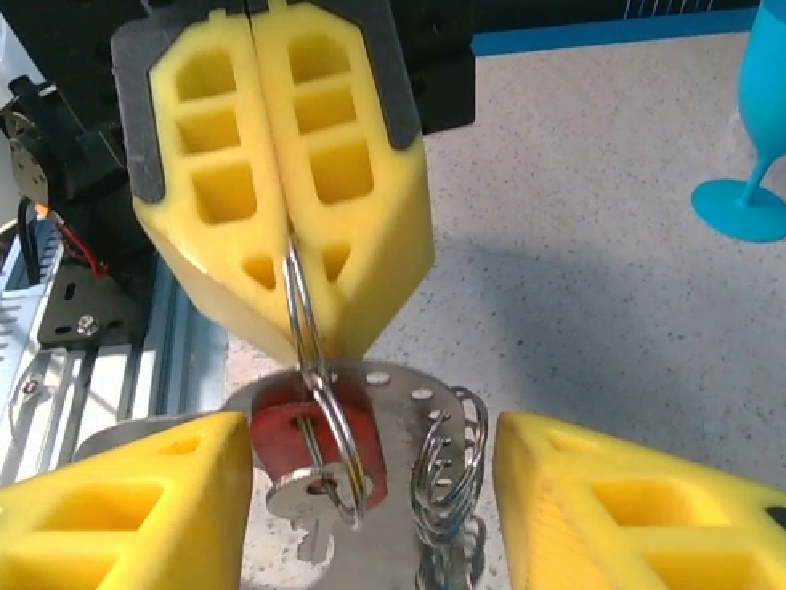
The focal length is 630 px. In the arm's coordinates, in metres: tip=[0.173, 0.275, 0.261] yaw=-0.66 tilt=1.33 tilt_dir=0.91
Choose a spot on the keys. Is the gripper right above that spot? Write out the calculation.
Keys: at (284, 435)
Where the gripper would land: (373, 468)
Gap right in the image ≈ -0.014 m
Gap up in the image ≈ 0.005 m
Image right, in the arm's axes = (cos(yaw), sin(yaw)) = (cos(-0.66), sin(-0.66)) = (0.790, -0.613)
Image up, in the arm's axes = (-sin(yaw), cos(yaw)) = (0.613, 0.790)
Move = gap right * image right + gap up * image up = -0.014 * (0.790, -0.613) + 0.005 * (0.613, 0.790) = (-0.008, 0.013) m
Goal = tip + move = (0.173, 0.275) + (-0.008, 0.013) = (0.165, 0.288) m
Distance to move = sqrt((-0.008)^2 + 0.013^2) = 0.015 m
Lined up (within 0.02 m)? 0.015 < 0.02, so yes
